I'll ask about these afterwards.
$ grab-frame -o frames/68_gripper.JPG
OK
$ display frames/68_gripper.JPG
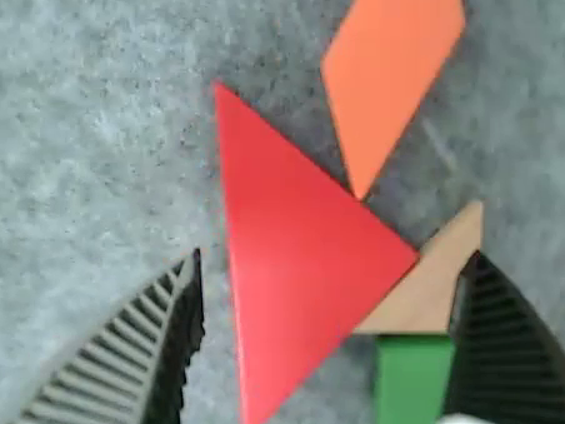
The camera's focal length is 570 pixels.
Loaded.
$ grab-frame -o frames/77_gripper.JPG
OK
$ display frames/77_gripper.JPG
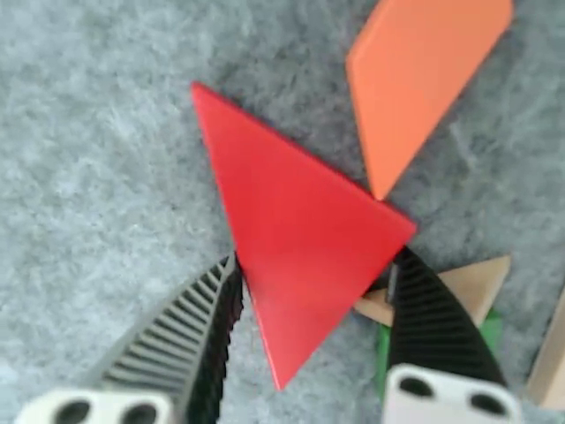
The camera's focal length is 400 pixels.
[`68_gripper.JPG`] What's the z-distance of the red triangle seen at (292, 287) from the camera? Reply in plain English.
About 0.147 m from the camera.

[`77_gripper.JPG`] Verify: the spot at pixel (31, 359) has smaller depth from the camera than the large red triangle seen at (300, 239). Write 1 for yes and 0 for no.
0

